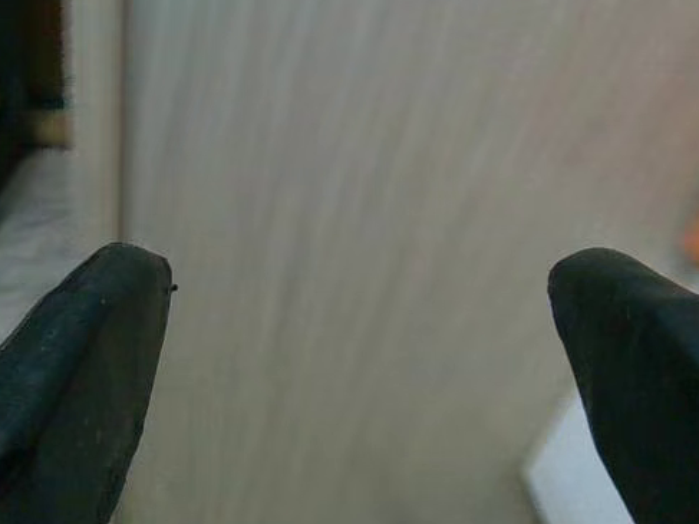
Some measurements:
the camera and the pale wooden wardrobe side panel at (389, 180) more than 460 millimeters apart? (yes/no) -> no
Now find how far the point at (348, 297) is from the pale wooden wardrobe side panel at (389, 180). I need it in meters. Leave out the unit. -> 0.056
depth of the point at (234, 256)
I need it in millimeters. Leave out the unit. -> 217
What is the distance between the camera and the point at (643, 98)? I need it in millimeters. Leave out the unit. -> 209
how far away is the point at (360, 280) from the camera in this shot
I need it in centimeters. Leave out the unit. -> 23.6
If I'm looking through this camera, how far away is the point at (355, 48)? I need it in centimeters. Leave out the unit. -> 17.7
